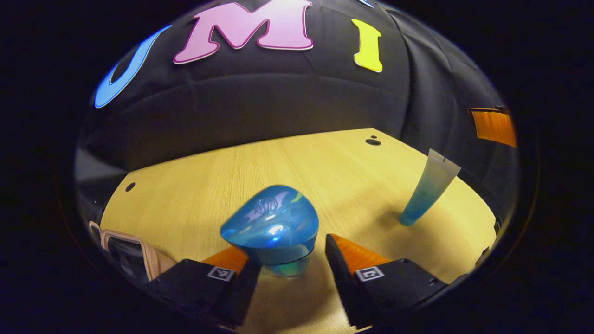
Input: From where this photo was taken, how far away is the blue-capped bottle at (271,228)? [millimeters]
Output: 74 mm
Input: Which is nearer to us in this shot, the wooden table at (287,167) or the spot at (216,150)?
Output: The wooden table at (287,167)
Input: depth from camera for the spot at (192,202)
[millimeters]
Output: 242 mm
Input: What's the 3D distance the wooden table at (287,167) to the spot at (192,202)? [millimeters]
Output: 234 mm
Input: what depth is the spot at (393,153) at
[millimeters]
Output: 401 mm
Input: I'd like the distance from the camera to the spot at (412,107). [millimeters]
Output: 559 mm
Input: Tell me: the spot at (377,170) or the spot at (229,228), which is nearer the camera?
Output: The spot at (229,228)
